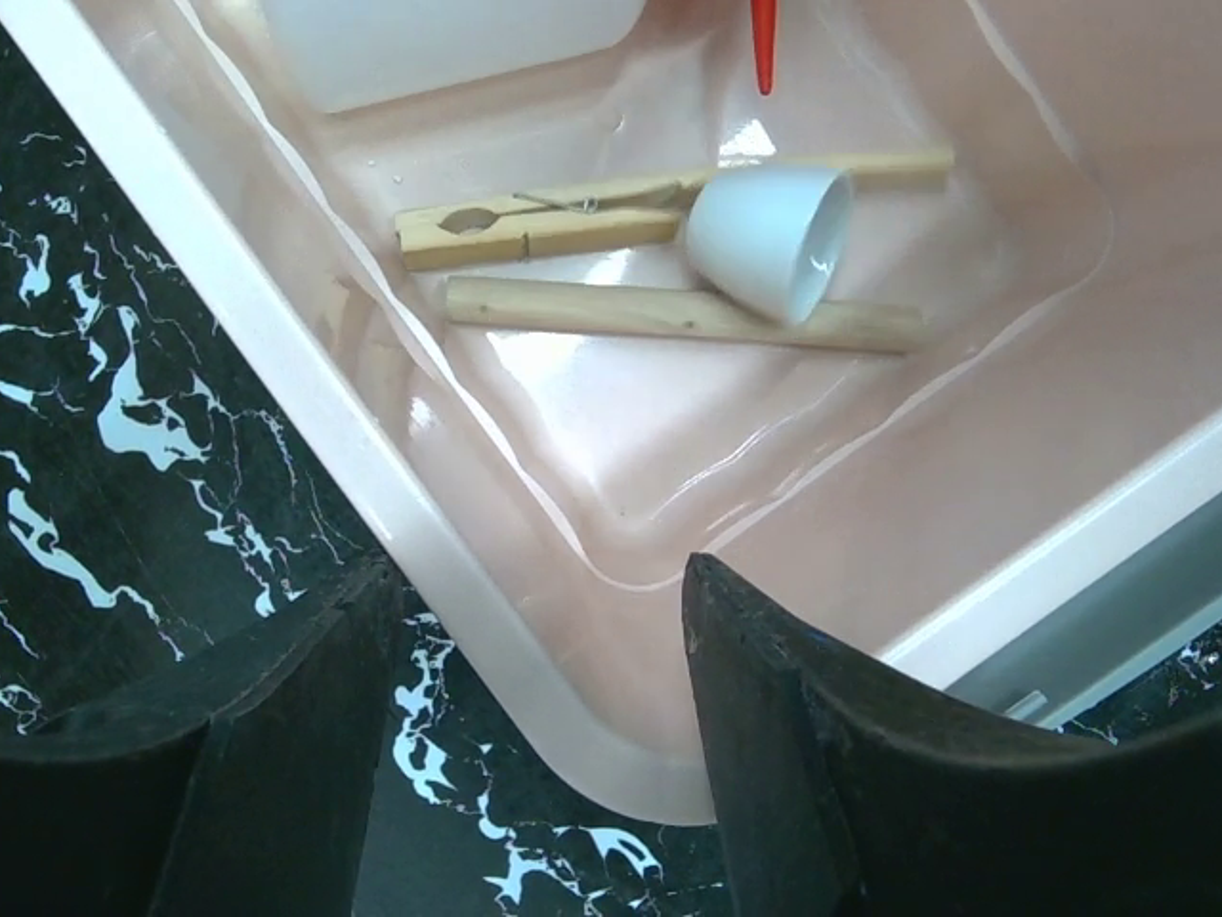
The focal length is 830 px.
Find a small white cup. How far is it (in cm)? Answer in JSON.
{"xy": [766, 228], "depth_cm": 24.0}
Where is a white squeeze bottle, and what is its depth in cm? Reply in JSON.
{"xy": [373, 52], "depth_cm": 23.5}
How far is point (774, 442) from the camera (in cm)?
27.0
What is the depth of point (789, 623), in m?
0.106
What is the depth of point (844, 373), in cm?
26.8
